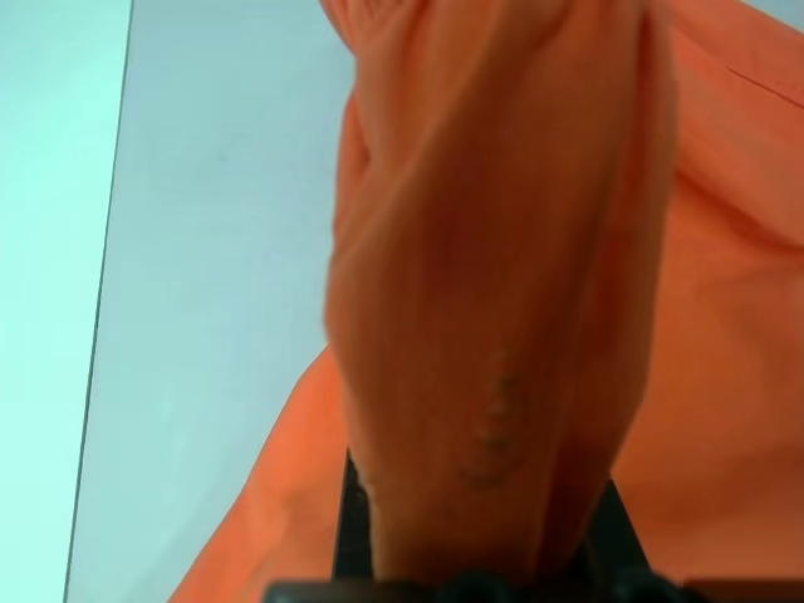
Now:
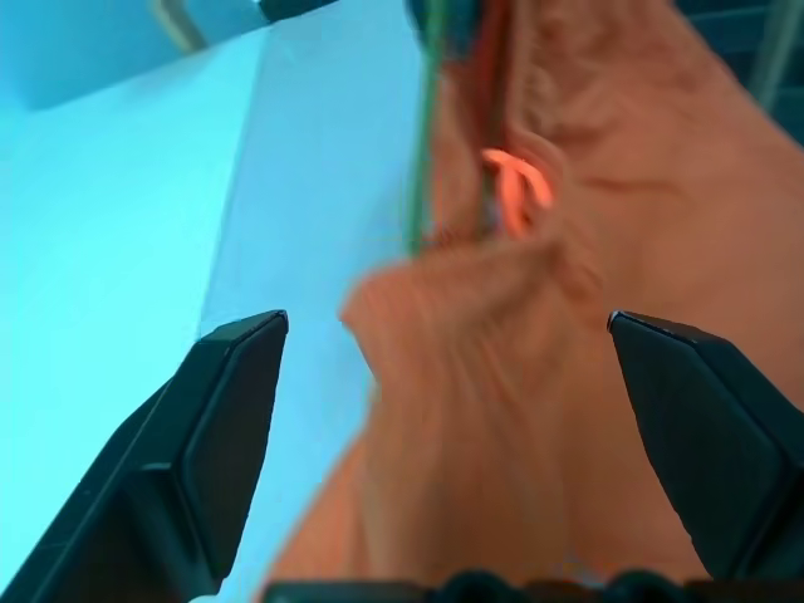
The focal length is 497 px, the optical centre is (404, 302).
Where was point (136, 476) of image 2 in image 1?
on the gripper
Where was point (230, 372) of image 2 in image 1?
on the gripper
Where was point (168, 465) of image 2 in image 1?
on the gripper
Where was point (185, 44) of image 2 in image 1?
out of view
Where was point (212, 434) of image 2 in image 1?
on the gripper
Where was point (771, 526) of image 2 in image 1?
on the gripper
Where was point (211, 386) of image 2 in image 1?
on the gripper
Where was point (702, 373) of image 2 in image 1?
on the gripper
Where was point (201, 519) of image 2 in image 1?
on the gripper
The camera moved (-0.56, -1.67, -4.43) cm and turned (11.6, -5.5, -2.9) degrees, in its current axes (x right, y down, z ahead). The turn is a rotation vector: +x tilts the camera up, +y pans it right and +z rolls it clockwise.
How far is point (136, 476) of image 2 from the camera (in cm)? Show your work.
In image 1: it moves with the camera, so can't triangulate
Depth by eye ≈ 5.9 cm
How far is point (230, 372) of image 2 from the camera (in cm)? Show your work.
In image 1: it moves with the camera, so can't triangulate
Depth by eye ≈ 7.3 cm
